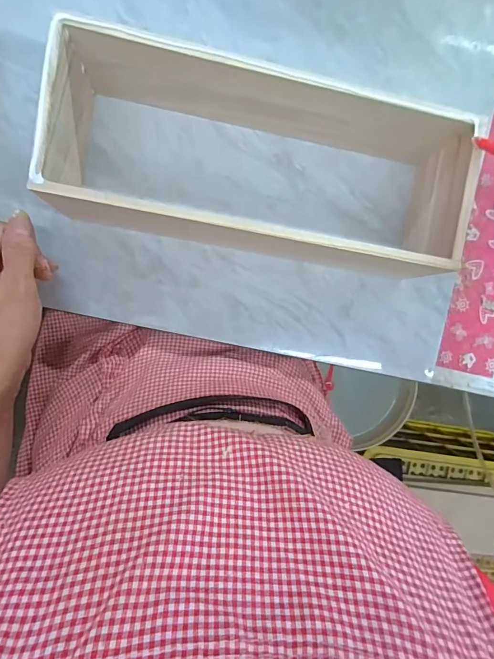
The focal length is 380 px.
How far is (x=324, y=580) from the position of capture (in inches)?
6.69

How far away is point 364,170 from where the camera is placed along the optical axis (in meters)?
0.39

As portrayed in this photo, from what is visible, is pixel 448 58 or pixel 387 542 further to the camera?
pixel 448 58

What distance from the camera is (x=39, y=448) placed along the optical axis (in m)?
0.38

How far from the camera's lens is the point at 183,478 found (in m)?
0.20

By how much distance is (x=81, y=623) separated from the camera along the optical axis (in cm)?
14.1

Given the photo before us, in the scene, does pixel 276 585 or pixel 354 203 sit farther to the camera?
pixel 354 203

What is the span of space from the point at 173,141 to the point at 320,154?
0.15 meters

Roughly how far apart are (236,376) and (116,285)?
15.1cm

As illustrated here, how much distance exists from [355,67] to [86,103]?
263mm

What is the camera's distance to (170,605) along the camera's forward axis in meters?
0.15

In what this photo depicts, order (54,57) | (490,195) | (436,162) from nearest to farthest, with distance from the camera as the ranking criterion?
(54,57) → (436,162) → (490,195)

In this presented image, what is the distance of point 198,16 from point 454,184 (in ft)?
0.93

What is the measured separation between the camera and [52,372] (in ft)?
1.35

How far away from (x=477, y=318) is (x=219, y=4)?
414mm

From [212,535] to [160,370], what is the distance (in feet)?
0.73

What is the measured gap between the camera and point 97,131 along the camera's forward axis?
1.174 ft

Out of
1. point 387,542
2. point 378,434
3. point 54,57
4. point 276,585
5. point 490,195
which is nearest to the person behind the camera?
point 276,585

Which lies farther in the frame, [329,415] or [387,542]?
[329,415]

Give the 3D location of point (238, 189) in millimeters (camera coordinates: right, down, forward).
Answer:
(-9, -138, 377)

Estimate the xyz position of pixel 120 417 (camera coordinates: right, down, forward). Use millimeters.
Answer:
(-119, 83, 355)

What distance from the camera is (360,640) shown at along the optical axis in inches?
6.00

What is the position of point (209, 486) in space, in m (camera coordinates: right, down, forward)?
(-0.019, 0.081, 0.194)
